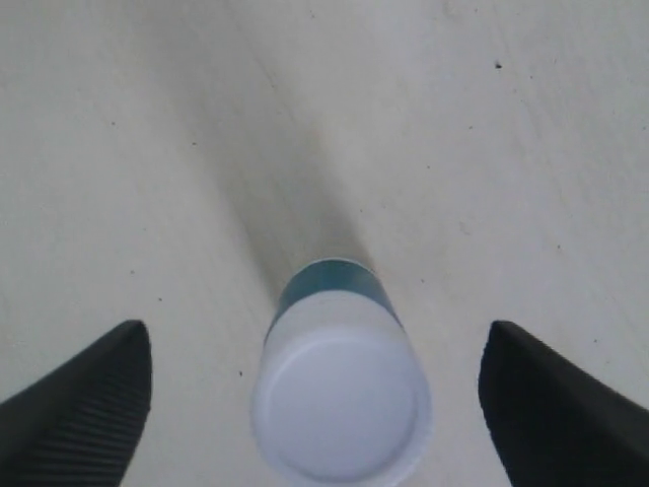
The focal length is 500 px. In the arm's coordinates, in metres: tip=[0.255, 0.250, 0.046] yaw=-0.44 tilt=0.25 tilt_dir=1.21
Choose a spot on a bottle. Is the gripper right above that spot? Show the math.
Bottle: at (344, 399)
Where the gripper would land: (320, 355)
Offset right in the image ≈ 0.004 m
Offset up in the image ≈ 0.000 m
Image right, in the arm's axes = (cos(yaw), sin(yaw)) = (cos(-0.44), sin(-0.44)) = (0.905, -0.426)
Image up, in the arm's axes = (-sin(yaw), cos(yaw)) = (0.426, 0.905)
Move = offset right * image right + offset up * image up = 0.004 * (0.905, -0.426) + 0.000 * (0.426, 0.905) = (0.004, -0.002) m
New position = tip + move = (0.255, 0.250) + (0.004, -0.002) = (0.259, 0.248) m
Distance to move = sqrt(0.004^2 + (-0.002)^2) = 0.004 m
Lined up (within 0.02 m)? 0.004 < 0.02, so yes
